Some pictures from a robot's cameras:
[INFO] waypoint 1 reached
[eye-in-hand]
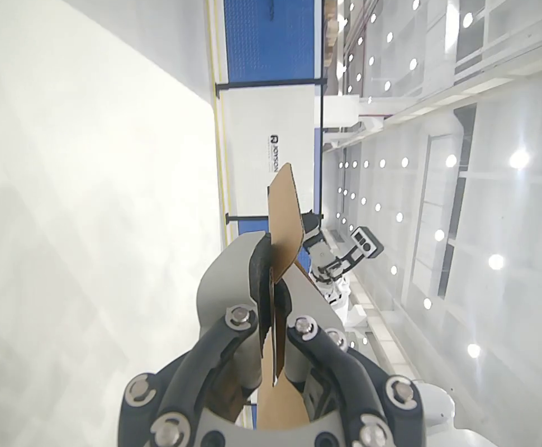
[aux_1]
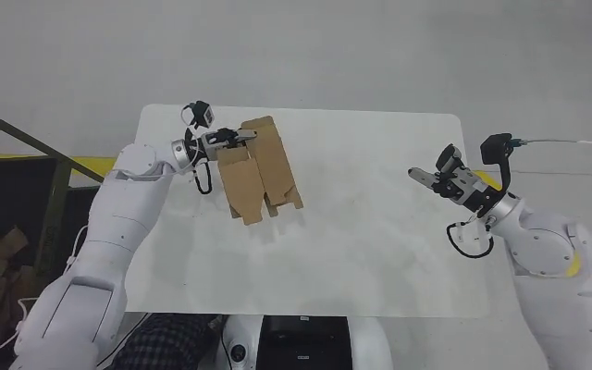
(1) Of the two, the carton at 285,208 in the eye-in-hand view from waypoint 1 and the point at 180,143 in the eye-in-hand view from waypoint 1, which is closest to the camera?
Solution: The carton at 285,208 in the eye-in-hand view from waypoint 1
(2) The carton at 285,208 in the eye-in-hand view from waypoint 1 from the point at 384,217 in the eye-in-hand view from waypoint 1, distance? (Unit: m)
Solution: 7.19 meters
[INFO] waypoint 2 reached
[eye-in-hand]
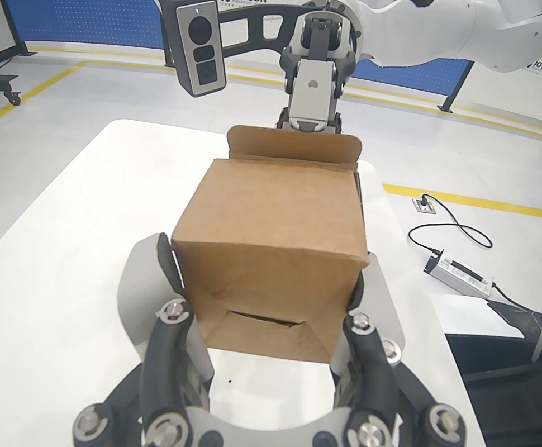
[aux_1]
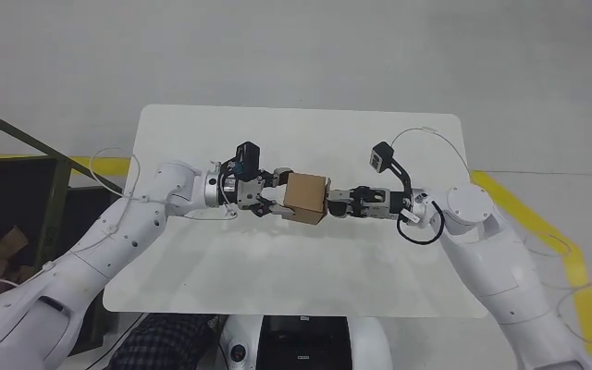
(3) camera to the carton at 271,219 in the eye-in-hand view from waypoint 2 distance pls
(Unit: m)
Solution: 0.11 meters
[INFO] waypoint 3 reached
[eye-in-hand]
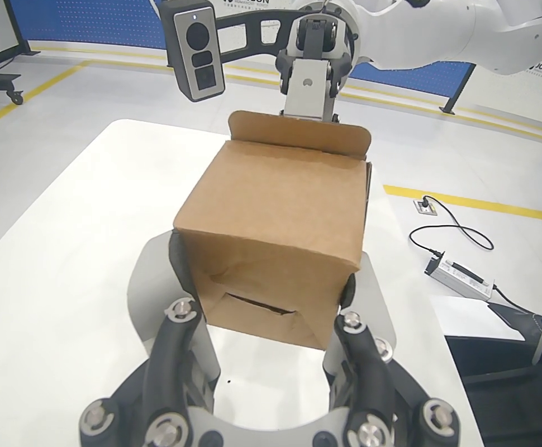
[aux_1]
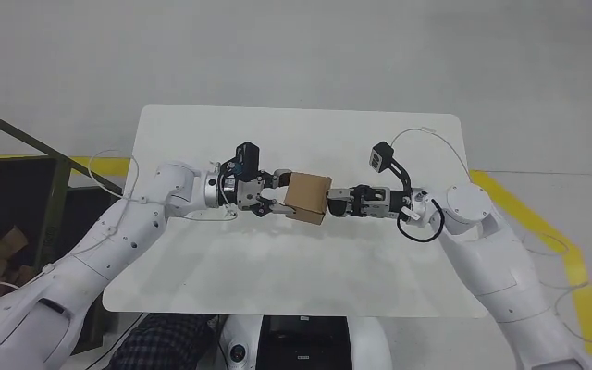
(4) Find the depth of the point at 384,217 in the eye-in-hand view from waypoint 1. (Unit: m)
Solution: 6.73 meters
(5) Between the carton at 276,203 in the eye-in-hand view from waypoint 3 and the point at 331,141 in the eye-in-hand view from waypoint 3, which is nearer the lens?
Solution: The carton at 276,203 in the eye-in-hand view from waypoint 3
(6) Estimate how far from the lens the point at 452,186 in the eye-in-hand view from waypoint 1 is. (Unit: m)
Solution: 4.94 meters
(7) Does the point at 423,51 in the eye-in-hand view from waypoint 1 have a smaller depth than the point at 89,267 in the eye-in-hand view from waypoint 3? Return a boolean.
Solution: False
